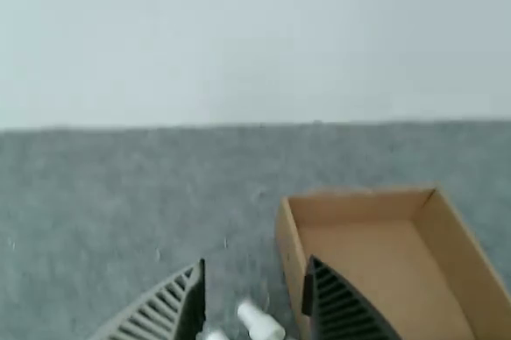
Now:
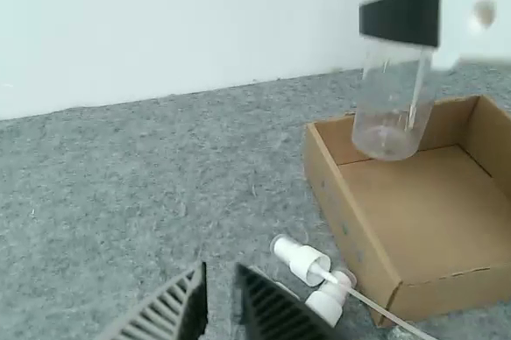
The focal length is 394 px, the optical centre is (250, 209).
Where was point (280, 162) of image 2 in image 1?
[253, 216]
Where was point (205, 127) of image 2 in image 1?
[189, 168]
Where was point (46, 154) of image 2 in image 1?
[28, 177]
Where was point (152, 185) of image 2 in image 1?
[133, 226]
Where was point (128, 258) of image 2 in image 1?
[104, 303]
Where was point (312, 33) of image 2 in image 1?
[298, 87]
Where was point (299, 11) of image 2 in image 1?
[288, 67]
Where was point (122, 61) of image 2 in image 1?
[113, 89]
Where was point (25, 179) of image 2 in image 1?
[7, 203]
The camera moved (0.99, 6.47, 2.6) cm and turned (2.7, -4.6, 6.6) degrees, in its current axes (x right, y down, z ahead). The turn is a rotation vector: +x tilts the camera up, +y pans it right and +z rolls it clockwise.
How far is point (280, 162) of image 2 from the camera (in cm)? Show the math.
In image 1: (253, 216)
Lens distortion: small
With the camera's turn undone = (253, 216) rotated by (-2.7, 4.6, -6.6) degrees = (287, 232)
Shift in y = 232 - 162 = 70 px
Pixels from centre = 232 - 209 = 23 px
Depth = (focal length * move down - pixels from centre * move ahead) / shift = (394 * 6.47 - 23 * 2.6) / 70 = (2549.18 - 59.8) / 70 = 2489.38 / 70 = 35.6 cm
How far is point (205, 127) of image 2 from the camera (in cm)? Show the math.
In image 1: (189, 168)
Lens distortion: small
With the camera's turn undone = (189, 168) rotated by (-2.7, 4.6, -6.6) degrees = (218, 192)
Shift in y = 192 - 127 = 65 px
Pixels from centre = 192 - 209 = -17 px
Depth = (focal length * move down - pixels from centre * move ahead) / shift = (394 * 6.47 - (-17) * 2.6) / 65 = (2549.18 - (-44.2)) / 65 = 2593.38 / 65 = 39.9 cm
